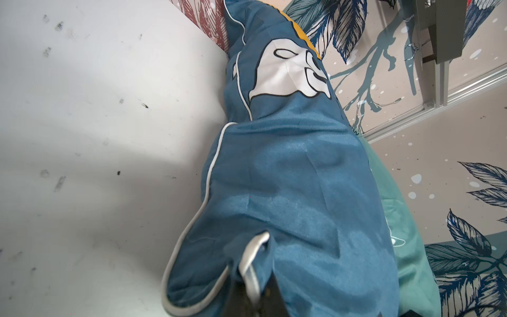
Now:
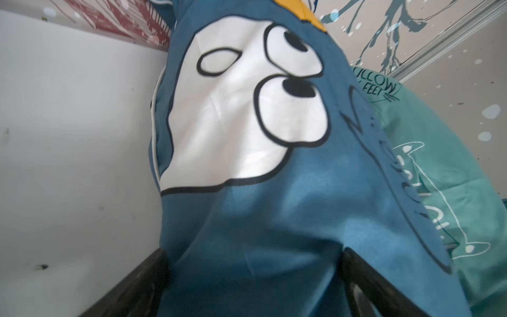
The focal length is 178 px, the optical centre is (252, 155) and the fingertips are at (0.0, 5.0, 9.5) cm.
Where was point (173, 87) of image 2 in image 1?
[259, 57]
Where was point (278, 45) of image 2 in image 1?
[310, 60]
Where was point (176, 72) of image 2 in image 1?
[261, 52]
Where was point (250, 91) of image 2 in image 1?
[303, 67]
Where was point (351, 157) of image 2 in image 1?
[337, 110]
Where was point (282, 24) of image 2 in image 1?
[311, 53]
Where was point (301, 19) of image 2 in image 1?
[317, 57]
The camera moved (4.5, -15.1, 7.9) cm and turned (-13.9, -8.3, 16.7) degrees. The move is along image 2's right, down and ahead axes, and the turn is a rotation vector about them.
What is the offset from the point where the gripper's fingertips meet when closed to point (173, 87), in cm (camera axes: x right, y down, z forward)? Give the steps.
In image 1: (259, 57)
Lens distortion: small, but non-square pixels can throw off triangulation
Estimated depth ≈ 13.6 cm
Right of the camera ≈ -6.0 cm
Down from the camera ≈ -4.9 cm
From the fingertips = (right, down, depth) − fingertips = (-6.0, -4.9, 13.6) − (0.0, 5.0, 9.5) = (-6.0, -9.9, 4.1) cm
Between the fingers? no
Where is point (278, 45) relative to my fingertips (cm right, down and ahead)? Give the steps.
In image 1: (310, 60)
Lens distortion: small, but non-square pixels can throw off triangulation
Estimated depth ≈ 14.1 cm
Right of the camera ≈ 2.0 cm
Down from the camera ≈ -8.2 cm
From the fingertips = (right, down, depth) − fingertips = (2.0, -8.2, 14.1) − (0.0, 5.0, 9.5) = (2.0, -13.2, 4.6) cm
Between the fingers? no
